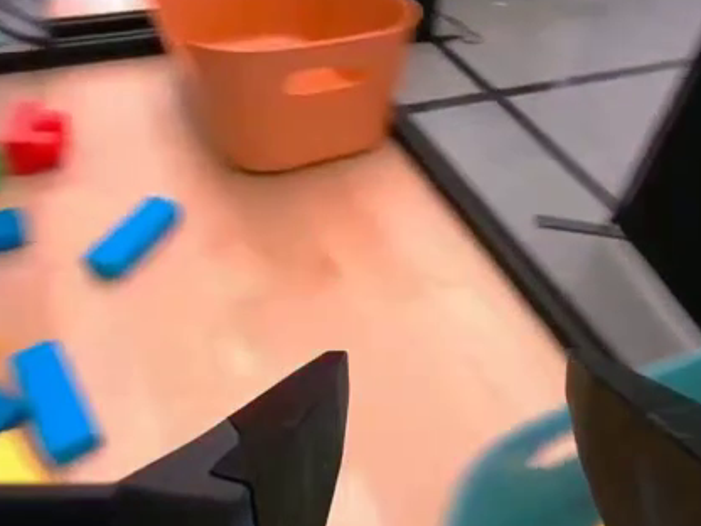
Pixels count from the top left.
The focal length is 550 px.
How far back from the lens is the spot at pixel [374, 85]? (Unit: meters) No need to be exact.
0.45 meters, roughly.
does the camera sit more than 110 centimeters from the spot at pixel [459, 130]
Yes.
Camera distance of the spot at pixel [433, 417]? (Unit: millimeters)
The camera is 322 millimeters from the spot at pixel [433, 417].
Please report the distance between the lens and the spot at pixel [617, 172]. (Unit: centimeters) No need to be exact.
Roughly 186 centimeters from the viewpoint.
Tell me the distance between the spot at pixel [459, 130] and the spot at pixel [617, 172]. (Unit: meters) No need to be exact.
roughly 0.59 meters
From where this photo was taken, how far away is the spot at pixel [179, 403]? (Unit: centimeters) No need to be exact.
Maybe 33 centimeters.
